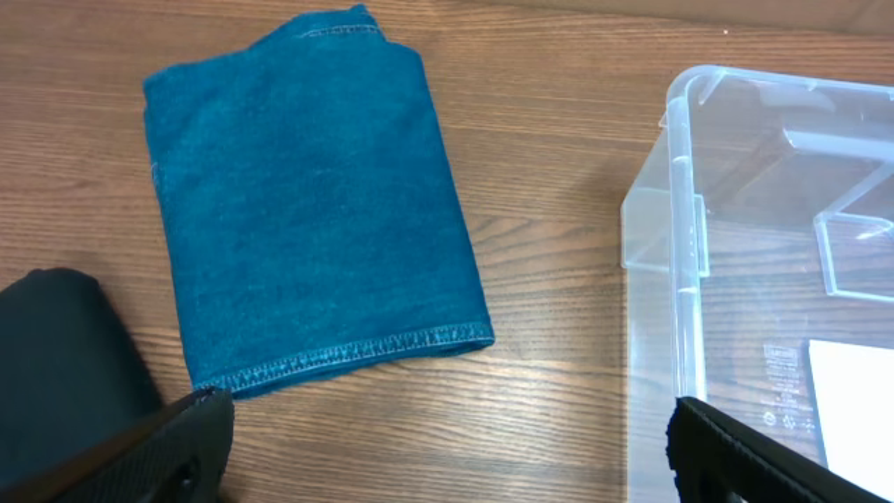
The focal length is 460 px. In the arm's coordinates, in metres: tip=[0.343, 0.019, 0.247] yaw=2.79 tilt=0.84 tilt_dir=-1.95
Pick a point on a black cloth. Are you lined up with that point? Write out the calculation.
Black cloth: at (57, 370)
Spot straight below the gripper: (437, 431)
Error right in the image ≈ -0.260 m
Error up in the image ≈ 0.036 m
Image right, in the arm's axes = (cos(yaw), sin(yaw)) = (cos(2.79), sin(2.79)) = (-0.939, 0.344)
Image up, in the arm's axes = (-sin(yaw), cos(yaw)) = (-0.344, -0.939)
Move = error right * image right + error up * image up = -0.260 * (-0.939, 0.344) + 0.036 * (-0.344, -0.939) = (0.232, -0.123) m
Goal = tip + move = (0.343, 0.019) + (0.232, -0.123) = (0.575, -0.104) m
Distance to move = sqrt(0.232^2 + (-0.123)^2) = 0.263 m
Lined up (within 0.02 m)? 0.263 >= 0.02, so no
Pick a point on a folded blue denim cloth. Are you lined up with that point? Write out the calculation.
Folded blue denim cloth: at (314, 210)
Spot straight below the gripper: (437, 431)
Error right in the image ≈ -0.092 m
Error up in the image ≈ 0.150 m
Image right, in the arm's axes = (cos(yaw), sin(yaw)) = (cos(2.79), sin(2.79)) = (-0.939, 0.344)
Image up, in the arm's axes = (-sin(yaw), cos(yaw)) = (-0.344, -0.939)
Move = error right * image right + error up * image up = -0.092 * (-0.939, 0.344) + 0.150 * (-0.344, -0.939) = (0.035, -0.172) m
Goal = tip + move = (0.343, 0.019) + (0.035, -0.172) = (0.378, -0.153) m
Distance to move = sqrt(0.035^2 + (-0.172)^2) = 0.176 m
Lined up (within 0.02 m)? 0.176 >= 0.02, so no
